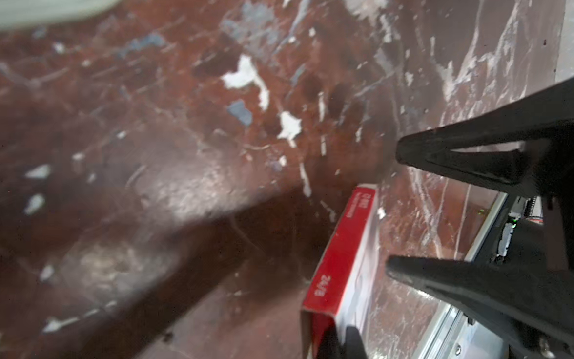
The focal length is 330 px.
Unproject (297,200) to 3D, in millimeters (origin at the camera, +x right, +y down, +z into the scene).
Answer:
(5, 7, 126)

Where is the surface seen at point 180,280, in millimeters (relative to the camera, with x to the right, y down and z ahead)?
(-29, 26, 102)

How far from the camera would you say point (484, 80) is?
23.3cm

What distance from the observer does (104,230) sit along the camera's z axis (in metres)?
0.086

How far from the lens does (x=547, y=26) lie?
34.3 cm

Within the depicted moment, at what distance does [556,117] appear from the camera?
0.105 m

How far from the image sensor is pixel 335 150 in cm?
13.4

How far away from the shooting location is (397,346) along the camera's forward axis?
0.740 ft

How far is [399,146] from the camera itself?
142mm

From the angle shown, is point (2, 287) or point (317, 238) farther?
point (317, 238)

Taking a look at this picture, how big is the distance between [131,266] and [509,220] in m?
0.386

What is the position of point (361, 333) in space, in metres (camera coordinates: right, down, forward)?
(0.028, 0.052, 0.120)

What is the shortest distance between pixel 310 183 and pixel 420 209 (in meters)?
0.108

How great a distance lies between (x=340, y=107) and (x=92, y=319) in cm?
9.8

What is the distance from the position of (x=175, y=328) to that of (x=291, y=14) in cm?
9.6

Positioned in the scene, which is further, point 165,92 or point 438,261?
point 438,261

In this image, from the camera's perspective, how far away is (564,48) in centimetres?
45.0

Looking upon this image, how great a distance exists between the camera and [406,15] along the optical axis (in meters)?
0.145

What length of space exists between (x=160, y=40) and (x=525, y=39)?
0.354m

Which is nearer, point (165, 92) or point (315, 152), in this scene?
point (165, 92)

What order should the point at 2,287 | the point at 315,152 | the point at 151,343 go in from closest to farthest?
the point at 2,287
the point at 151,343
the point at 315,152

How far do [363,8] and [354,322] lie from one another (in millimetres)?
109

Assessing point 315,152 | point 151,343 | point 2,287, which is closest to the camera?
point 2,287
